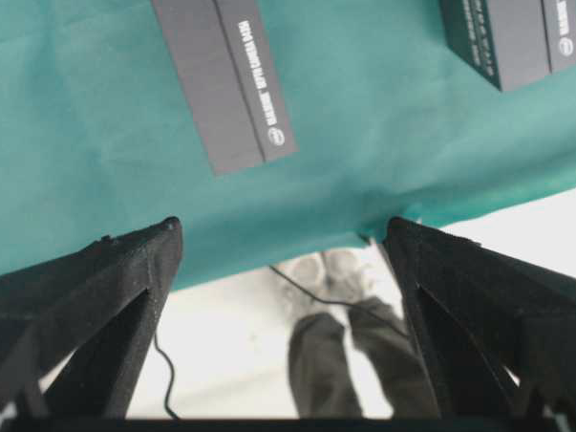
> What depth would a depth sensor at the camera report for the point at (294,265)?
The depth at the point at (294,265) is 1.471 m.
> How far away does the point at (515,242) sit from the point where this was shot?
The camera sees the point at (515,242) at a depth of 0.548 m.
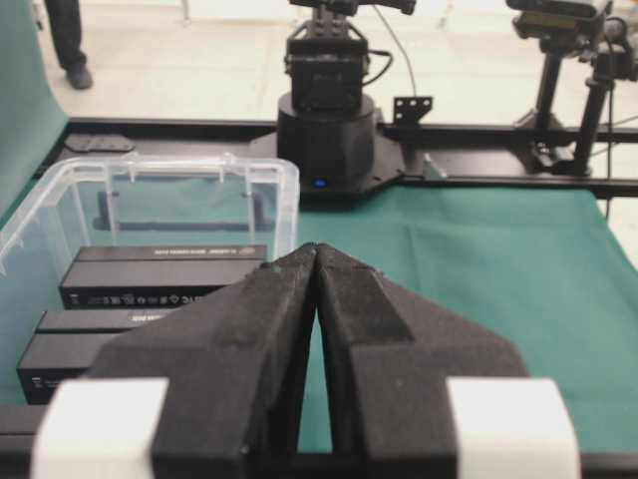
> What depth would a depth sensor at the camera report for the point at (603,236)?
The depth at the point at (603,236) is 0.739 m.
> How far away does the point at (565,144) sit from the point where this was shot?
The camera sees the point at (565,144) at a depth of 0.970 m.
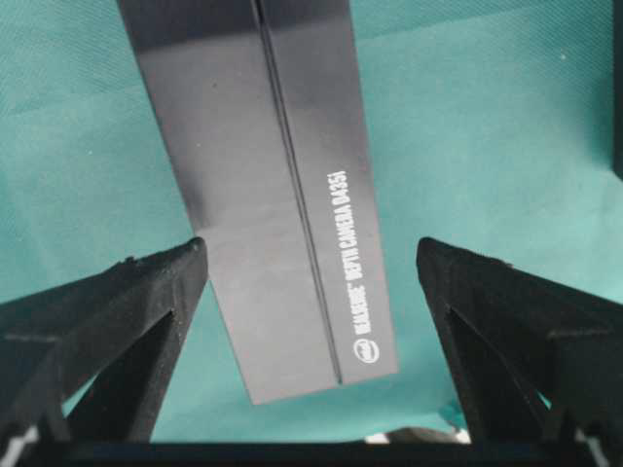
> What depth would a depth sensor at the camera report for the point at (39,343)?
The depth at the point at (39,343) is 0.094 m.
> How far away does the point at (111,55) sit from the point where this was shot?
The camera sees the point at (111,55) at a depth of 0.225 m.
